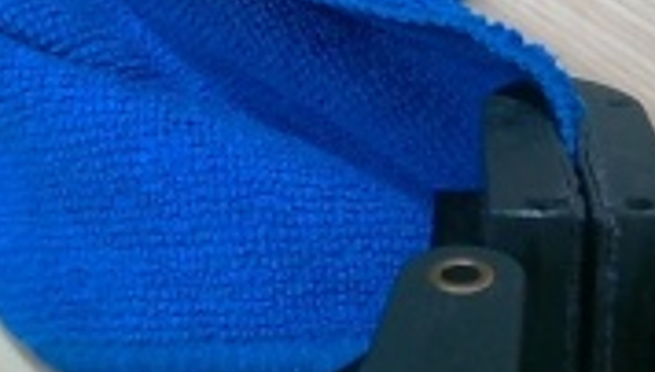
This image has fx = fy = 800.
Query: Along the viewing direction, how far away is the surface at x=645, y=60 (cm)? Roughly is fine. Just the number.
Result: 15
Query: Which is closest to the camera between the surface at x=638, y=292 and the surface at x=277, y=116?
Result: surface at x=638, y=292
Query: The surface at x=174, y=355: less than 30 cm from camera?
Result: yep
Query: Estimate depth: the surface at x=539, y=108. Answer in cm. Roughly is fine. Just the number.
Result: 9
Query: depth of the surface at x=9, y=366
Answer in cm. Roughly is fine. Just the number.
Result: 15
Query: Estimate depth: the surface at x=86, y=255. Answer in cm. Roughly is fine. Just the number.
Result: 11
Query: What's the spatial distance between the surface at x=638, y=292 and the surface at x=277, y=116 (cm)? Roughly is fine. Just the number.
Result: 6
